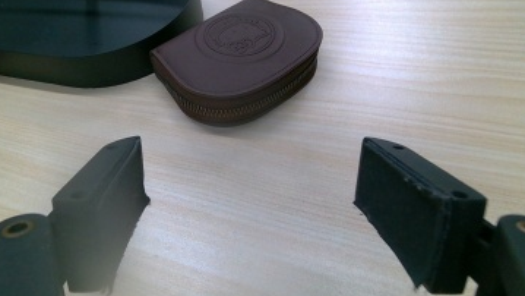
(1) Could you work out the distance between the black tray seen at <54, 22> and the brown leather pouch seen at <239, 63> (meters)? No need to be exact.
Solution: About 0.21 meters apart.
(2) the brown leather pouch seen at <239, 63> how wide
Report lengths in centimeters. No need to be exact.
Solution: 11 centimeters, roughly.
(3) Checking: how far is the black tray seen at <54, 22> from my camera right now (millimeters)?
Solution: 299 millimeters.
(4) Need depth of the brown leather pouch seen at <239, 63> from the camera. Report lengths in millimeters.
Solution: 194 millimeters or so.
